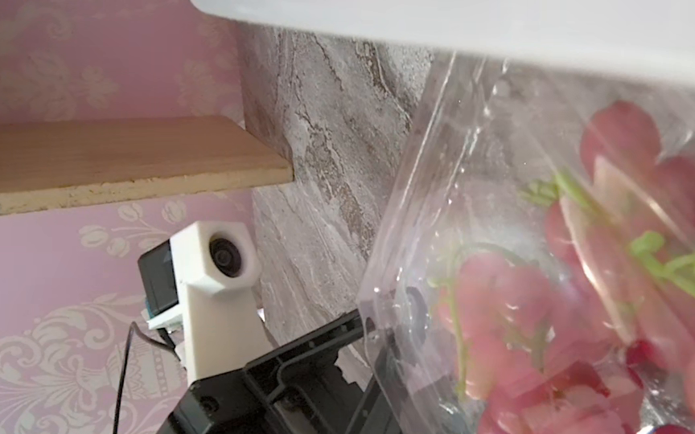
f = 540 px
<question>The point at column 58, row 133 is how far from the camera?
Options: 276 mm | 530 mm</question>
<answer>530 mm</answer>
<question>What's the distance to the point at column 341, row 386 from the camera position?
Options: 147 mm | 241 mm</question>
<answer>241 mm</answer>
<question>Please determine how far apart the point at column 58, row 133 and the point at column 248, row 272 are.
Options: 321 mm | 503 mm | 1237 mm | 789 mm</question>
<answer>321 mm</answer>
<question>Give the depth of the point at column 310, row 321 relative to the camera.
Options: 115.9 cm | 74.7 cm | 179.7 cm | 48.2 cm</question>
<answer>48.2 cm</answer>
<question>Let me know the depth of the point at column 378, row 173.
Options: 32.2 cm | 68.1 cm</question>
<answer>32.2 cm</answer>
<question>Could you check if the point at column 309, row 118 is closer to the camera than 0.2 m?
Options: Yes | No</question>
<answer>No</answer>
